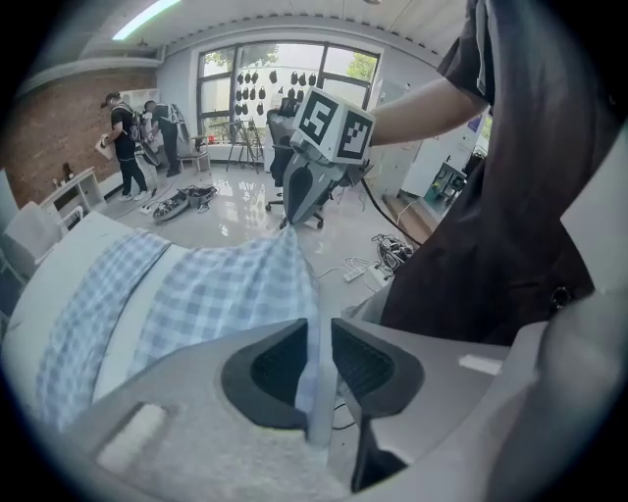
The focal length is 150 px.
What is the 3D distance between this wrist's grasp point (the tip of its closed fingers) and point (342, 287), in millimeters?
1007

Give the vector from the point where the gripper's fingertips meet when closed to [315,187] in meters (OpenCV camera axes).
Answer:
(-0.010, -0.139, 0.100)

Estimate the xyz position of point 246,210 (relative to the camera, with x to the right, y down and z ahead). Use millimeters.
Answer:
(-789, -394, 1553)

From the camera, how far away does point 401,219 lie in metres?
1.900

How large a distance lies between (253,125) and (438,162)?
3.437m

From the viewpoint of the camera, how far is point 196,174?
209.5cm

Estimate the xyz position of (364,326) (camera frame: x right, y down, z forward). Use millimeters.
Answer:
(32, 55, 90)

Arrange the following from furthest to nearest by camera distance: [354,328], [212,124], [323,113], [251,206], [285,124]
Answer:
[212,124] → [251,206] → [285,124] → [323,113] → [354,328]

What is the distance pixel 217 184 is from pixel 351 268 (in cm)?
221.8

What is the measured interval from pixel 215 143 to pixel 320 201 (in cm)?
381.8

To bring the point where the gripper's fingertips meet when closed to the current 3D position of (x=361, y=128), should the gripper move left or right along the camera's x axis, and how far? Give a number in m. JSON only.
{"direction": "right", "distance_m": 0.046}

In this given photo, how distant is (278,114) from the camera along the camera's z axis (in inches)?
40.24

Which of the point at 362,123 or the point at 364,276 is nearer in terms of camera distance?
the point at 362,123

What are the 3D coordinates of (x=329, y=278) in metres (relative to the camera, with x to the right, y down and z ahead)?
(0.093, 0.256, 1.101)

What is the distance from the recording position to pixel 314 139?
0.159 metres

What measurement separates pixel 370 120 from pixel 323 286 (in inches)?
39.73

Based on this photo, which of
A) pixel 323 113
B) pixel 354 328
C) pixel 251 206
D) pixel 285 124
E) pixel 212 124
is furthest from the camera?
pixel 212 124

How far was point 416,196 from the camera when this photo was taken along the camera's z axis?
2455mm

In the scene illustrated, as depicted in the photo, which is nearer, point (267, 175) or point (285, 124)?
point (285, 124)

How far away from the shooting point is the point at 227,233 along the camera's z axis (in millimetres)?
1246

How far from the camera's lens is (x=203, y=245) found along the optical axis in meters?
1.101

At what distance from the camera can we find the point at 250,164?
8.554 ft

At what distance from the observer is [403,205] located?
2283 mm

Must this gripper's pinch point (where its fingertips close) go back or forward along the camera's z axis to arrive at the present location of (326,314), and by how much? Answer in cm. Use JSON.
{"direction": "forward", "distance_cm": 79.0}

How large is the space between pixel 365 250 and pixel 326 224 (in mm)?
509

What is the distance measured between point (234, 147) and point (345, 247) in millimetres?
2932
